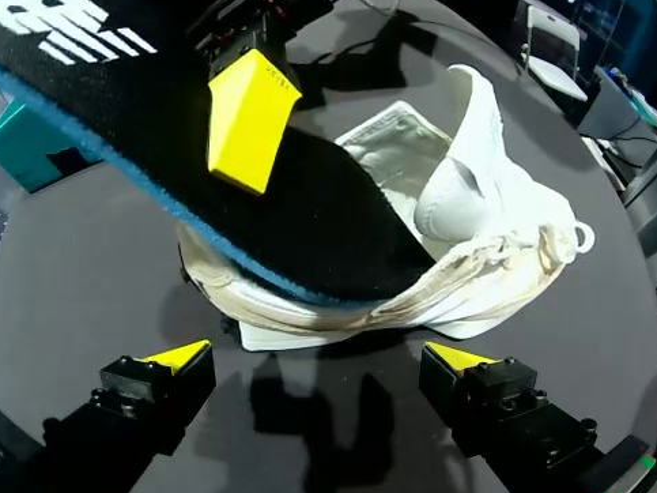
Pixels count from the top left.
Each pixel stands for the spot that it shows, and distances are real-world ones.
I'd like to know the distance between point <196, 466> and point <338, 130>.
33.2 centimetres
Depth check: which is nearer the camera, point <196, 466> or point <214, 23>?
Point <214, 23>
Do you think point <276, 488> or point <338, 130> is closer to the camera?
Point <276, 488>
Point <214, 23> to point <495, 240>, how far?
16.9 centimetres
